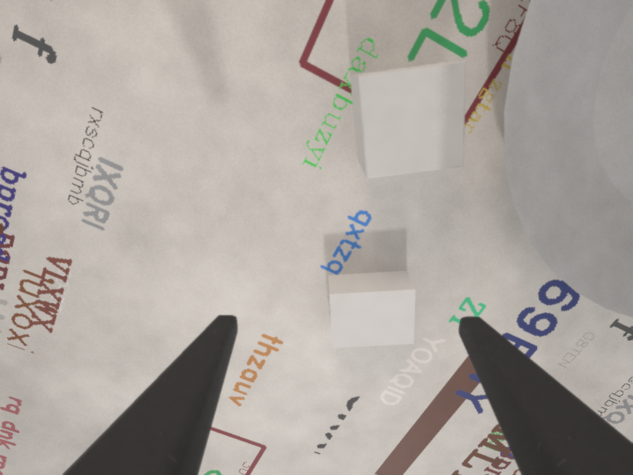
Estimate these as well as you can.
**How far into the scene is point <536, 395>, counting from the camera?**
It's 10.4cm away.

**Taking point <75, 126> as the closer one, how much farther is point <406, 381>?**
Point <406, 381> sits 5.7cm further back.

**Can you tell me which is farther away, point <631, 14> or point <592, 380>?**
Looks like point <592, 380>.

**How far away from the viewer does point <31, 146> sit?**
18.4cm from the camera.

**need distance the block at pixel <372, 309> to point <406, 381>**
I get 7.2cm.

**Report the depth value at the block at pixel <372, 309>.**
Maybe 19.5cm.

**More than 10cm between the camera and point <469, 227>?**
Yep

